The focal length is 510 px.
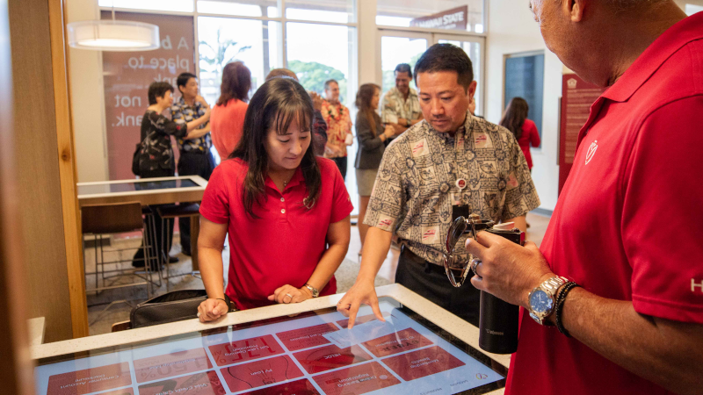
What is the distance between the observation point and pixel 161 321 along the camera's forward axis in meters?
1.56

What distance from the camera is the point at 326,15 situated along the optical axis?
710cm

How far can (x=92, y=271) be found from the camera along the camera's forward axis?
500 centimetres

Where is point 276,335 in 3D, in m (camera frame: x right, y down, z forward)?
(-0.20, 0.36, 1.34)

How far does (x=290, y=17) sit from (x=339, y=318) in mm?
6121

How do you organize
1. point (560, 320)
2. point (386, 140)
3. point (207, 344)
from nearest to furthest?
point (560, 320) < point (207, 344) < point (386, 140)

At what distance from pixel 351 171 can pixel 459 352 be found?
6.63m

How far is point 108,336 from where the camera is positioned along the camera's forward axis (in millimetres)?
1355

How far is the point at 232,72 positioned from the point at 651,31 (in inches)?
143

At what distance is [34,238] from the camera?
1965mm

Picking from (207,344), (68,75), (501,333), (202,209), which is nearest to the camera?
(501,333)

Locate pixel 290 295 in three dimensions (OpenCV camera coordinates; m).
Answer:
(-0.20, 0.31, 1.65)

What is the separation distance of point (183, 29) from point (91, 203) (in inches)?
127

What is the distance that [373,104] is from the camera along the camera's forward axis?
545cm

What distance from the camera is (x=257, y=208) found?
1747 millimetres

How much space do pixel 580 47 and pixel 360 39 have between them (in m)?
6.73

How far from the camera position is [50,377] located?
1134 millimetres

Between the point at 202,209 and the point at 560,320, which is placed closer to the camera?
the point at 560,320

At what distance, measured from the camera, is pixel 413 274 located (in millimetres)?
2012

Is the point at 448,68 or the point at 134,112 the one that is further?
the point at 134,112

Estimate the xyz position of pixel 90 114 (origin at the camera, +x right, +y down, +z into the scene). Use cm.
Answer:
(-306, -97, 604)

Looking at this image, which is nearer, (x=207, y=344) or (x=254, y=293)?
(x=207, y=344)

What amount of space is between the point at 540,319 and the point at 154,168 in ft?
15.5
